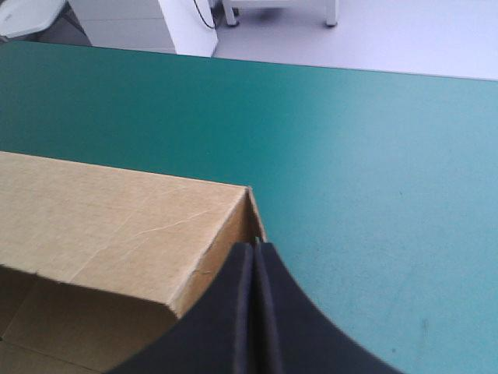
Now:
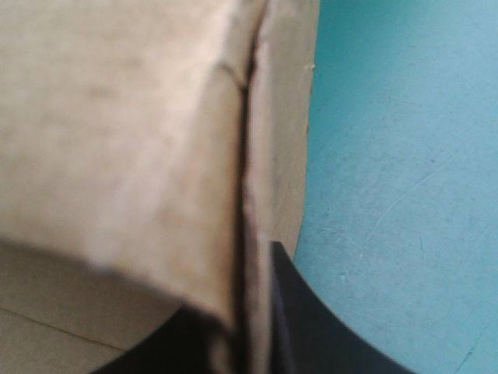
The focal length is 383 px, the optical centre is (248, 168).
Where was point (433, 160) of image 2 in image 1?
[317, 255]
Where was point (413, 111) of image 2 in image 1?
[303, 227]
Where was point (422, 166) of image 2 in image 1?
[312, 260]
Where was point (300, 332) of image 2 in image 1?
on the gripper
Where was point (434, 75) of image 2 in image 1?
[311, 203]
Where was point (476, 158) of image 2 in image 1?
[339, 250]
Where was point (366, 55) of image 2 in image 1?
[272, 197]
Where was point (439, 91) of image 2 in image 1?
[315, 213]
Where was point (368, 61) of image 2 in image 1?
[274, 201]
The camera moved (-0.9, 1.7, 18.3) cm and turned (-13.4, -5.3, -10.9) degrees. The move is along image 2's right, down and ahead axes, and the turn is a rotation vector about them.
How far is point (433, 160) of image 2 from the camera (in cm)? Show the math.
Same point in image 1: (317, 255)
Lens distortion: small
With the camera's turn undone = (317, 255) rotated by (13.4, 5.3, 10.9) degrees = (342, 180)
Shift in x = 342 - 433 = -91 px
Pixels from centre = 342 - 248 = 94 px
Depth = (focal length · move right - pixels from centre · move ahead) / shift = (383 · (-0.9) - 94 · 18.3) / (-91) = (-344.7 - 1720.2) / (-91) = -2064.9 / (-91) = 22.7 cm
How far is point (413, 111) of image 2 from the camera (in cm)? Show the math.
Same point in image 1: (303, 227)
Lens distortion: small
With the camera's turn undone = (303, 227) rotated by (13.4, 5.3, 10.9) degrees = (335, 150)
Shift in x = 335 - 413 = -78 px
Pixels from centre = 335 - 248 = 87 px
Depth = (focal length · move right - pixels from centre · move ahead) / shift = (383 · (-0.9) - 87 · 18.3) / (-78) = (-344.7 - 1592.1) / (-78) = -1936.8 / (-78) = 24.8 cm
